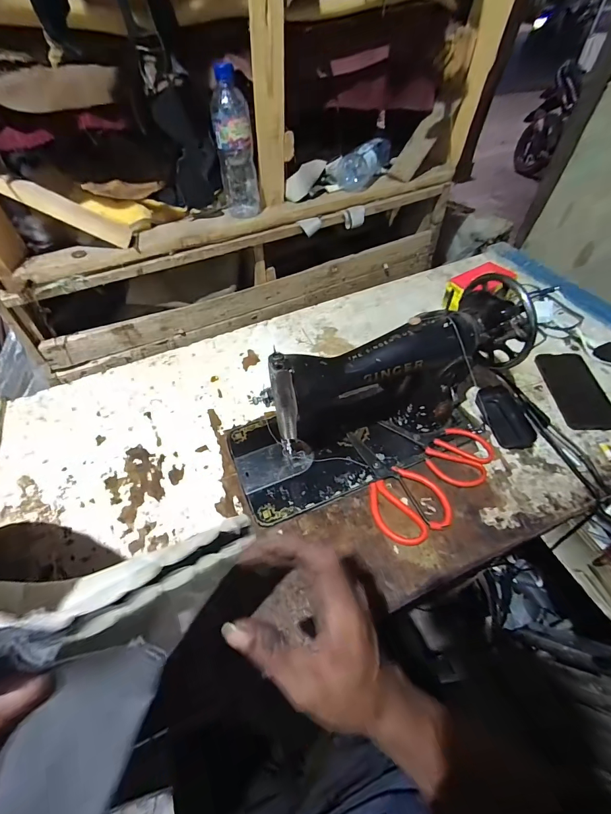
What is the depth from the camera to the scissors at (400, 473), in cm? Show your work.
Edge pixels: (348, 441), (450, 505)
Real size parallel to the image plane: about 17.4 cm
Size in pixels = sqrt((450 - 348)^2 + (505 - 441)^2) = 120 px
Focal length: about 370 px
Distance = focal length * real size / size in pixels = 370 * 17.4 / 120 = 53.6 cm
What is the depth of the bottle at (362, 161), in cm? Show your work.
Edge pixels: (330, 181), (390, 146)
Real size parallel to the image plane: about 16.3 cm
Size in pixels = sqrt((390 - 330)^2 + (181 - 146)^2) = 69 px
Distance = focal length * real size / size in pixels = 370 * 16.3 / 69 = 87.4 cm
